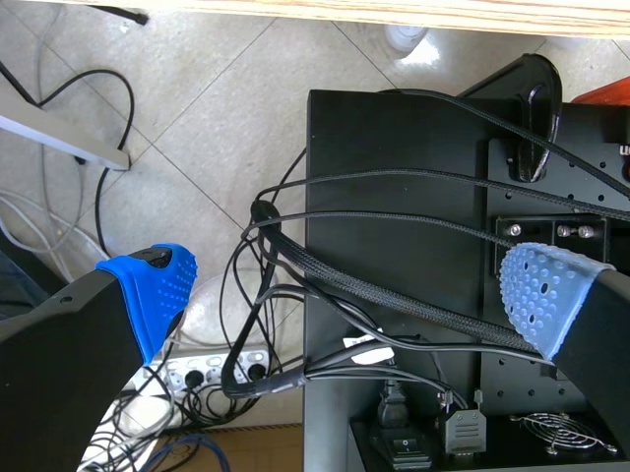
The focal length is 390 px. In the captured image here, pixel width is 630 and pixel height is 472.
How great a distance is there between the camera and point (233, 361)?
528mm

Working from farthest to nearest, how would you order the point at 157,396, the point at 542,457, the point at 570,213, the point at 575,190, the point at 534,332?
the point at 157,396 → the point at 575,190 → the point at 570,213 → the point at 542,457 → the point at 534,332

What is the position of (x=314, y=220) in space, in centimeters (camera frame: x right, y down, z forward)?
(-0.2, -2.0, 33.3)

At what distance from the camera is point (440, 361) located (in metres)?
0.349

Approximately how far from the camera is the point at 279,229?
0.351m

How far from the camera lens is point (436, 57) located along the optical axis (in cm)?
82.1

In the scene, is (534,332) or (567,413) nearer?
(534,332)

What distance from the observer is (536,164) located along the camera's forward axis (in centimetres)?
32.3

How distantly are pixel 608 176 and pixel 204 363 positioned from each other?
75.1 cm

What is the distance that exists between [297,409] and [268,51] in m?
0.759

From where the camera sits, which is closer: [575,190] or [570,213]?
[570,213]

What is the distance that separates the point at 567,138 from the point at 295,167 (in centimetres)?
54.4

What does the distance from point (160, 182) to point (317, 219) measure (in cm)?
56.5

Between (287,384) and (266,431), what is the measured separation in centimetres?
54.7

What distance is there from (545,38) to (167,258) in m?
1.018

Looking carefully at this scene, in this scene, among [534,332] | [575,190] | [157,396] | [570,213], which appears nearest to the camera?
[534,332]

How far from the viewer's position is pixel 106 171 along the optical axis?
77.5 centimetres

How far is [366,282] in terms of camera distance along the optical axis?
31.3 cm

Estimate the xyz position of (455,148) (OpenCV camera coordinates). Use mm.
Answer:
(121, -84, 338)

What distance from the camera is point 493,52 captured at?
2.727ft

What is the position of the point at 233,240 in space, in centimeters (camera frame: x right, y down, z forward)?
(-17.4, -0.8, 80.9)

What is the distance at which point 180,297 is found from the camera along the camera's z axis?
0.106m

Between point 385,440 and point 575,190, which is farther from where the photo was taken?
point 575,190
